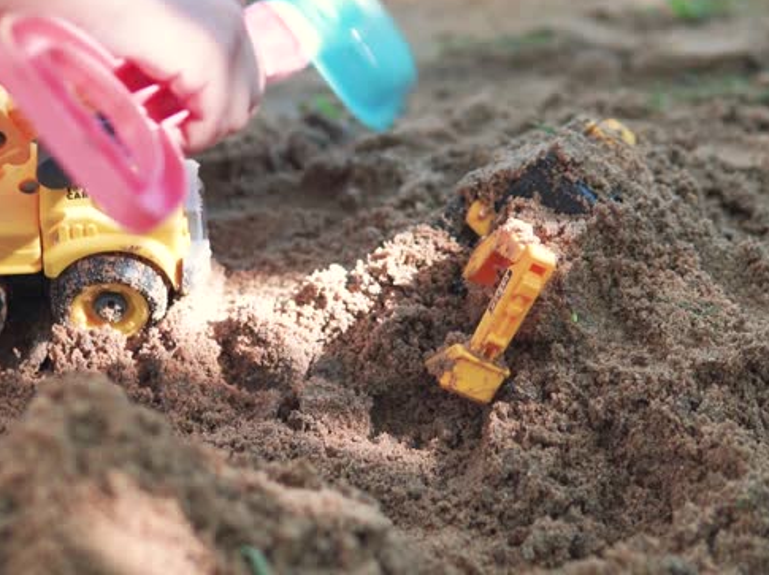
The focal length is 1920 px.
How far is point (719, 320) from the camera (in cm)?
72.6
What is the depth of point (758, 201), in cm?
85.2
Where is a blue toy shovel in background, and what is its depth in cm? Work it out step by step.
Pixel: (154, 113)
Endpoints: (34, 132), (379, 2)
Span in the image = sqrt((379 - 34)**2 + (132 - 2)**2) = 369 px
Actual span ~ 12.3 cm
Depth = focal length * actual span / span in the image = 1920 * 12.3 / 369 = 64.0 cm
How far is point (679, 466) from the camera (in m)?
0.669
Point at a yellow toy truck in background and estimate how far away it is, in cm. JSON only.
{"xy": [10, 228], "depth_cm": 74.5}
